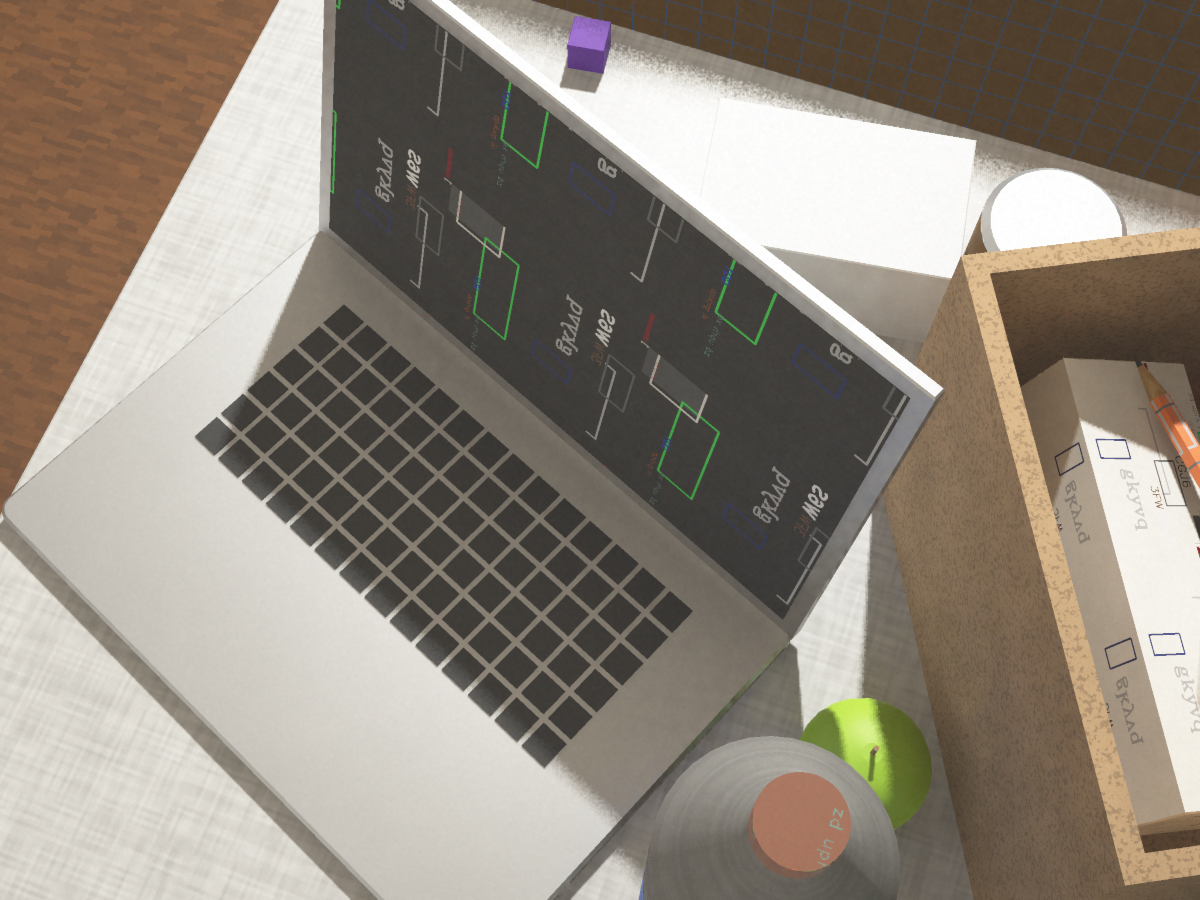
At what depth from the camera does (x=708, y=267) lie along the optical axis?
0.682 metres

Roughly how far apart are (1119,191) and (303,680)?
0.548 m

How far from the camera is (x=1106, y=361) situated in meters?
0.711

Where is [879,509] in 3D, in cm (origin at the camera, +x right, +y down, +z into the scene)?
(15.1, 3.2, 85.4)

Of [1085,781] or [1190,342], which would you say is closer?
[1085,781]

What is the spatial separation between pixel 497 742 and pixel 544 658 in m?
0.049

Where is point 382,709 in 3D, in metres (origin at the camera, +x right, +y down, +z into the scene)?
(-0.110, 0.131, 0.798)

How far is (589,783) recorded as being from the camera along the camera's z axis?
0.784 meters

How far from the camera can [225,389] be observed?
868 millimetres

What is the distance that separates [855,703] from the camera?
2.498 feet

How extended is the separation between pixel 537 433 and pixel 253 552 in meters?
0.164

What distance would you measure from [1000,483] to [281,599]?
0.378m

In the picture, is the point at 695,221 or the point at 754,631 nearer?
the point at 695,221

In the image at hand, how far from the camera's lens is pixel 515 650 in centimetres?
80.9

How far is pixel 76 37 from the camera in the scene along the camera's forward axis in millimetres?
2052

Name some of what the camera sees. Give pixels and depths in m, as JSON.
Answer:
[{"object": "laptop", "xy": [480, 475], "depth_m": 0.847}]

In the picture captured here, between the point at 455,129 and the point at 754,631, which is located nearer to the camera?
the point at 455,129

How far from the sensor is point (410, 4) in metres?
0.720
